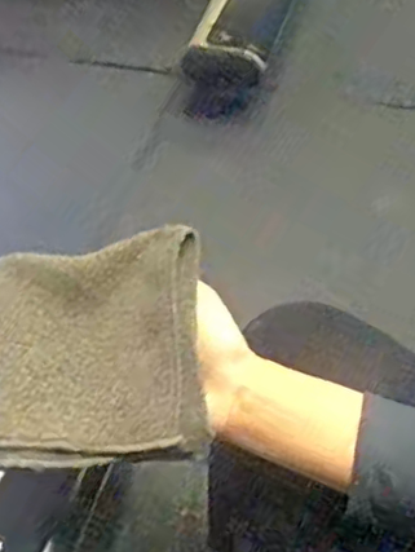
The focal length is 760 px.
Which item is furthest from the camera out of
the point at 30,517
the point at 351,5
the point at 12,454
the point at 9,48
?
the point at 9,48

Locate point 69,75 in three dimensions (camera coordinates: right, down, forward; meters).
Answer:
(-0.195, -0.283, 1.076)

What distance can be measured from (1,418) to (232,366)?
5.35 inches

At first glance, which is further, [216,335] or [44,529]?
[44,529]

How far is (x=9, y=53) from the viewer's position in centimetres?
109.4

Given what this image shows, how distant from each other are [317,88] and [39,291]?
49.4cm

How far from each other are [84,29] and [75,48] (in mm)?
33

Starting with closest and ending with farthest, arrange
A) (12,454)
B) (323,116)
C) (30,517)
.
(12,454)
(30,517)
(323,116)

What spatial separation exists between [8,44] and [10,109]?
0.092 meters

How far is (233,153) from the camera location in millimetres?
993

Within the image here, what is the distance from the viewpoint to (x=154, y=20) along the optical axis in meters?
0.985

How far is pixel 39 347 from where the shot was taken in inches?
18.15

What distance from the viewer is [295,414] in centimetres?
43.8

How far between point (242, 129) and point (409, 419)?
0.573m

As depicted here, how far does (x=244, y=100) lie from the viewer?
2.927 ft

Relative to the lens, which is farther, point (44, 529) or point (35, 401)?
point (44, 529)

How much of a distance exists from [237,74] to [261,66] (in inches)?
1.37

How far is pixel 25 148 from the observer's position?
1155mm

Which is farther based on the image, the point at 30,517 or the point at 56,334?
the point at 30,517

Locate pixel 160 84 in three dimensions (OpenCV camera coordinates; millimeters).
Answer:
(-62, -256, 1014)

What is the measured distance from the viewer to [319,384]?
449mm

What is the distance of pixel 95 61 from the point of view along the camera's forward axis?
104.5 centimetres

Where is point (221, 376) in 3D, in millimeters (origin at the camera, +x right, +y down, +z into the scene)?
(8, 58, 438)
